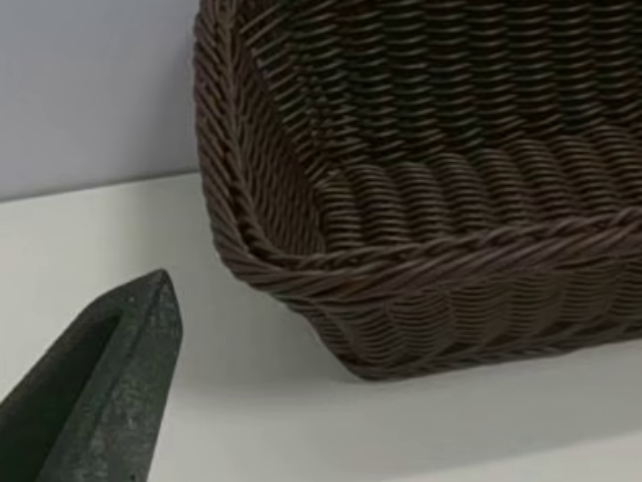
<question>How far is pixel x=234, y=146 from me, looking through this camera in cm?</question>
<answer>41.4cm</answer>
<question>Which is the more faraway one, the dark brown basket near x=585, y=128 or pixel x=353, y=376?</question>
<answer>The dark brown basket near x=585, y=128</answer>
<question>If you stretched a string from the dark brown basket near x=585, y=128 straight to pixel x=67, y=392, how long would it be in cm?</question>
<answer>46.5cm</answer>
